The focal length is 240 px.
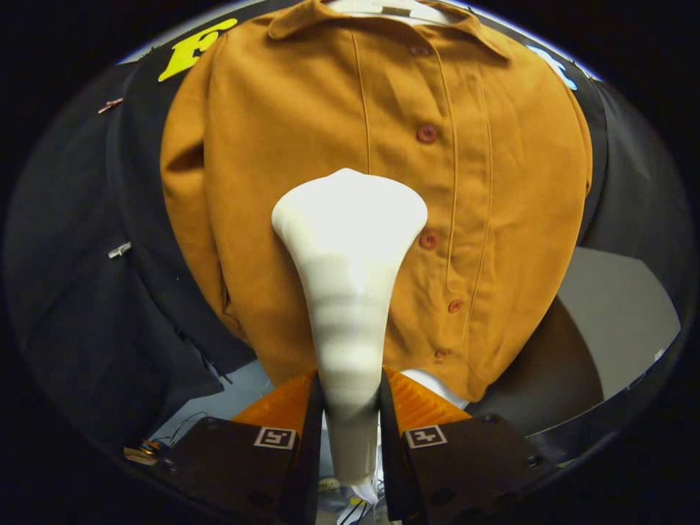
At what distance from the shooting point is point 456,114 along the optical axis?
0.432 ft

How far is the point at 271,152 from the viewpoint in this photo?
0.153 metres

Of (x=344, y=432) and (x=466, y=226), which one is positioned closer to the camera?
(x=344, y=432)

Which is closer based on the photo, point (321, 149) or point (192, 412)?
point (321, 149)

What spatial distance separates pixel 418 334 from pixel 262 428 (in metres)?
0.200

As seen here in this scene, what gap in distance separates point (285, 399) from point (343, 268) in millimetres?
84

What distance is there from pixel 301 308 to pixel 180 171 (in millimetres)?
186

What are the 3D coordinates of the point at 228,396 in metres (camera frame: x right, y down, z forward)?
(-0.747, 0.924, 1.097)

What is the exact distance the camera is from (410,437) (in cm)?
5.9

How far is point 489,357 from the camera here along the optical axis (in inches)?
9.16

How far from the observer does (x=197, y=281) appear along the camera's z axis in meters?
0.217

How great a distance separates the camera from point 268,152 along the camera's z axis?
153 millimetres

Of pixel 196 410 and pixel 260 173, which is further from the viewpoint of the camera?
pixel 196 410

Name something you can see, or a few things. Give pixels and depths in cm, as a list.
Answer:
- orange-brown shirt (288, 182): 16.6 cm
- steamer (350, 292): 12.0 cm

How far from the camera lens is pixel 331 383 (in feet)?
0.363

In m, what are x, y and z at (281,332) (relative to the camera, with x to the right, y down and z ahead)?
(-0.072, 0.084, 0.234)

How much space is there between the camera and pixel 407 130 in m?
0.145

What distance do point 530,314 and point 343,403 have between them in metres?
0.222
